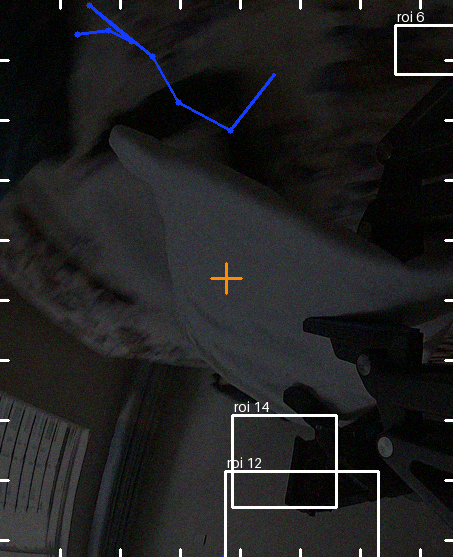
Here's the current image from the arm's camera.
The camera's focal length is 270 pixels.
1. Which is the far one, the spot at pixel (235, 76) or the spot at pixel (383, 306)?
The spot at pixel (235, 76).
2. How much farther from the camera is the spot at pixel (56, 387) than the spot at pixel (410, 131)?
95.5 centimetres.
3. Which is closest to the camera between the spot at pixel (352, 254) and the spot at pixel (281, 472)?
The spot at pixel (352, 254).
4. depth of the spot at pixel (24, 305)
89.1 centimetres.
